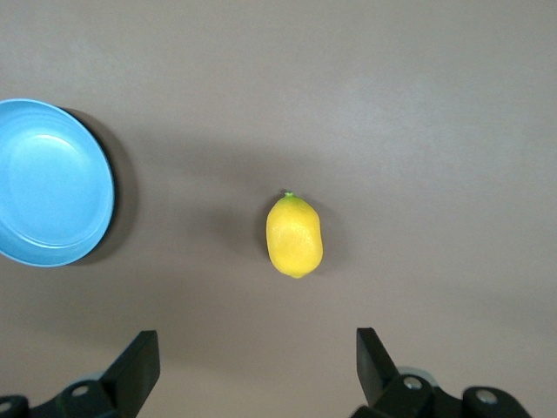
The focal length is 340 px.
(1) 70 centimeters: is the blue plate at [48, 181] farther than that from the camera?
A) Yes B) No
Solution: B) No
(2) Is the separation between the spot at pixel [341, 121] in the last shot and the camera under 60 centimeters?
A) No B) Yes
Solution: B) Yes
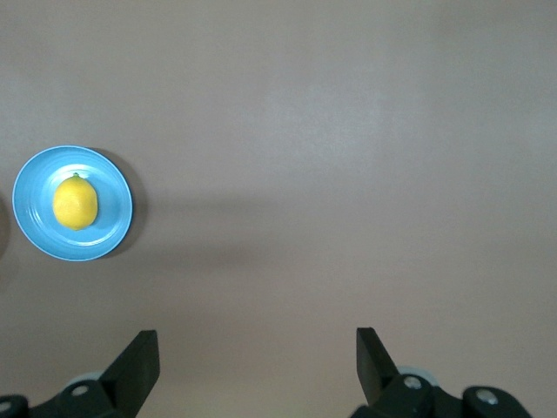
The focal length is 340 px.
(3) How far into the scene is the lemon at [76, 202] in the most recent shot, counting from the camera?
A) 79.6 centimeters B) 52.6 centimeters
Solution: B) 52.6 centimeters
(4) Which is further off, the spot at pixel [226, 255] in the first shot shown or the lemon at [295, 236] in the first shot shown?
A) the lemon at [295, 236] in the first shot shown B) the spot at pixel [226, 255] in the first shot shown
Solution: B) the spot at pixel [226, 255] in the first shot shown
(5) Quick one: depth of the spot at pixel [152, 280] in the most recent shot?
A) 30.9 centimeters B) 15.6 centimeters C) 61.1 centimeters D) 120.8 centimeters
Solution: C) 61.1 centimeters
